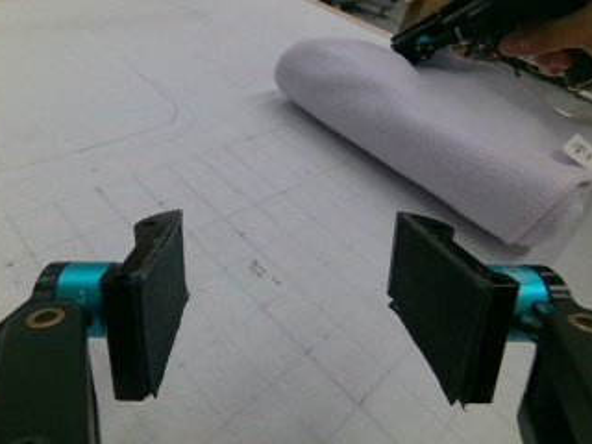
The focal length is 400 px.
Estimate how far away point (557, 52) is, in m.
0.295
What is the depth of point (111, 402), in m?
0.122
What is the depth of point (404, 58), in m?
0.304
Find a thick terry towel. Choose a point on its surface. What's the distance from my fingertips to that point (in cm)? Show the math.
Where the fingertips would meet: pixel (284, 248), depth ≈ 11.4 cm
Thick terry towel: pixel (444, 115), depth ≈ 23.3 cm
Forward = object depth - fingertip depth = 23.3 - 11.4 = 11.9 cm
Right of the fingertips ≈ 10.4 cm
Down from the fingertips ≈ -6.9 cm
Distance = sqrt(forward^2 + right^2 + down^2) = sqrt(11.9^2 + 10.4^2 + (-6.9)^2) = 17.2 cm
